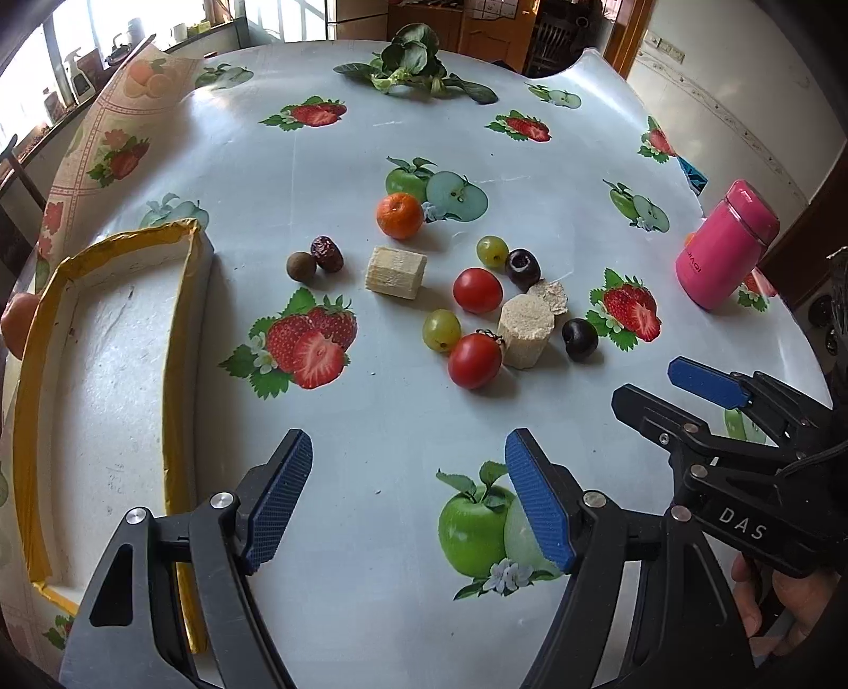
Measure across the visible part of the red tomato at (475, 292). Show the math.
Physical size ≈ 3.0 cm
Edge pixels: (462, 308), (492, 274)
Size in pixels = √((492 - 462)² + (308 - 274)²) = 45 px
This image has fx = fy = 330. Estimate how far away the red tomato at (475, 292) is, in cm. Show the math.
Distance = focal length × physical size / size in pixels = 330 × 3.0 / 45 = 22.0 cm
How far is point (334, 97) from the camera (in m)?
0.293
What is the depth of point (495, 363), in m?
0.180
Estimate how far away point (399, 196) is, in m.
0.222
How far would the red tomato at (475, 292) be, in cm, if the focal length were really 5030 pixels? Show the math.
Distance = focal length × physical size / size in pixels = 5030 × 3.0 / 45 = 335.3 cm
